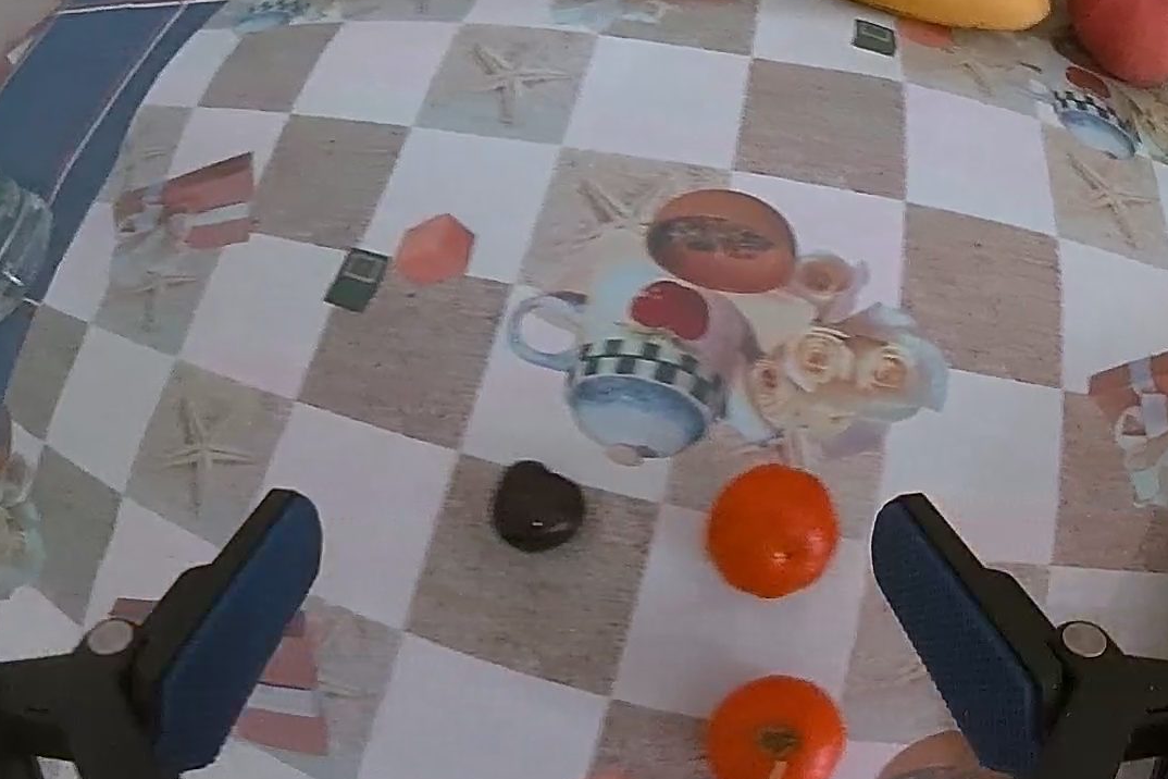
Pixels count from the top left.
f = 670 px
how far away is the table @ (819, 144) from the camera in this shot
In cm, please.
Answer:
25 cm.
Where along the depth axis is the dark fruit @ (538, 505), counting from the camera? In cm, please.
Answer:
Around 18 cm.
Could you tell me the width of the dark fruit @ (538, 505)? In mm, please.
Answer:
Approximately 27 mm.
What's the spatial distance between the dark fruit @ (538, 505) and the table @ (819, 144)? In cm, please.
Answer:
17 cm
